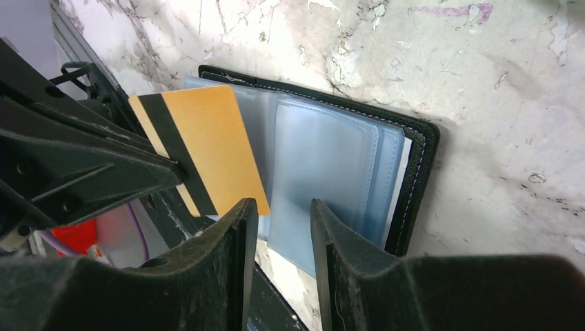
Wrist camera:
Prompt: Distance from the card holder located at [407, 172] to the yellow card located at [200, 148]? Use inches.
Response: Roughly 4.0 in

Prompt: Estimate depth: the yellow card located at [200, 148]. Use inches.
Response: Roughly 6.1 in

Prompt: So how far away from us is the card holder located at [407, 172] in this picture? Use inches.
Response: Roughly 4.4 in

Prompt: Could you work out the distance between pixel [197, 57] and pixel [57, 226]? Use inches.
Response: Roughly 5.4 in

